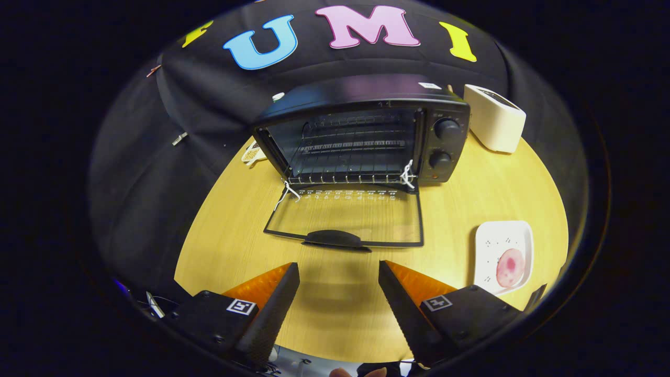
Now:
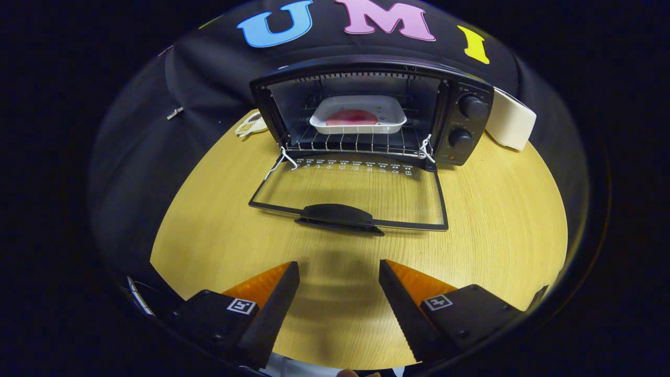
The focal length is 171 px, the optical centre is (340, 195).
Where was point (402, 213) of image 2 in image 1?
[388, 233]
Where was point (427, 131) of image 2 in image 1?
[409, 157]
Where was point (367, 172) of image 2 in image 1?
[359, 199]
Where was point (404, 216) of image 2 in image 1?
[390, 236]
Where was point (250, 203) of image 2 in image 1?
[264, 231]
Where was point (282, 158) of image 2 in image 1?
[287, 190]
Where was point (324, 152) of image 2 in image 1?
[321, 184]
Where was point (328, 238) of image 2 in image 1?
[330, 255]
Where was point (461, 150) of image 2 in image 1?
[441, 171]
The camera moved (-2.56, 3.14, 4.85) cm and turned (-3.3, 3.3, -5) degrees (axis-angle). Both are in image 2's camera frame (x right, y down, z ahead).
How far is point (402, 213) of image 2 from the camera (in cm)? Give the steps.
Match in image 1: (388, 233)
Lens distortion: too large to triangulate
Depth ≈ 22.4 cm
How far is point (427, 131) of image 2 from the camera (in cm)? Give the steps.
Match in image 1: (409, 157)
Lens distortion: too large to triangulate
Depth ≈ 21.4 cm
